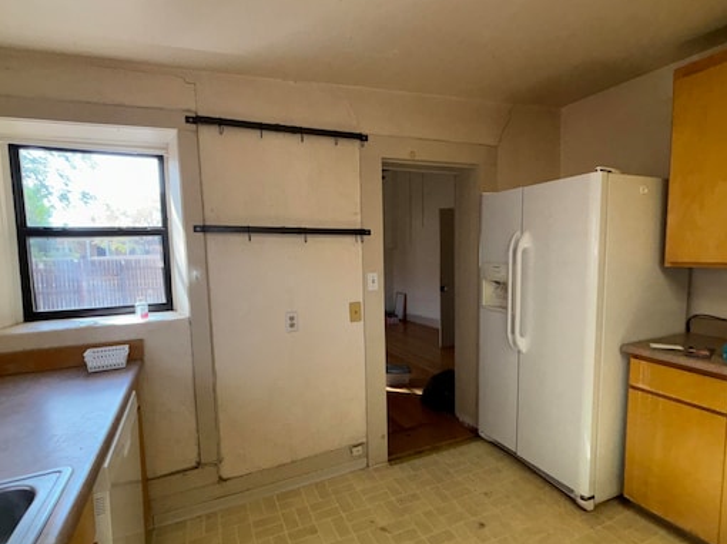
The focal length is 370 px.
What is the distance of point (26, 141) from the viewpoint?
2025mm

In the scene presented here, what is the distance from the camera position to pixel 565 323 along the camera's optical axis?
6.99ft

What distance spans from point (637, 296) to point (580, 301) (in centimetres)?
35

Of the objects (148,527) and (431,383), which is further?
(431,383)

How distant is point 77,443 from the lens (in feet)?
3.49

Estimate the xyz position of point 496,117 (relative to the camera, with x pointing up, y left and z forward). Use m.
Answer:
(1.14, -0.99, 2.81)

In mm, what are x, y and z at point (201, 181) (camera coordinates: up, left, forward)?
(501, 912, 2058)

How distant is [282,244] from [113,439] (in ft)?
4.35

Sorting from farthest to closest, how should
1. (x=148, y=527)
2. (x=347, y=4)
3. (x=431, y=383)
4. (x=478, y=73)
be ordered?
1. (x=431, y=383)
2. (x=478, y=73)
3. (x=148, y=527)
4. (x=347, y=4)

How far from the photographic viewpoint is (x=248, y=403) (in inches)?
85.9

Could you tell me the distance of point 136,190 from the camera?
7.38ft

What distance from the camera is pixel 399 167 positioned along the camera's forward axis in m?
2.72

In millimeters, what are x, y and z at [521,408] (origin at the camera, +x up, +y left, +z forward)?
(-912, -1041, 2433)

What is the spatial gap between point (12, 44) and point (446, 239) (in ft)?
17.6

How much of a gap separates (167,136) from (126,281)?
0.92 meters

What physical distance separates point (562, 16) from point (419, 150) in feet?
3.38

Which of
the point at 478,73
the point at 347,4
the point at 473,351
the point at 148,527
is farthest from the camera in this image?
the point at 473,351

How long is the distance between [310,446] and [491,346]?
1445 mm

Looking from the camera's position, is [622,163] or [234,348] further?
[622,163]

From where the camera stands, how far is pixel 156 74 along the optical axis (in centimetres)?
198

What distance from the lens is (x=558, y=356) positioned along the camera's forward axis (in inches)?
85.5

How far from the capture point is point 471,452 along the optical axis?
2675mm

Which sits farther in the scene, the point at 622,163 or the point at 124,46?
the point at 622,163
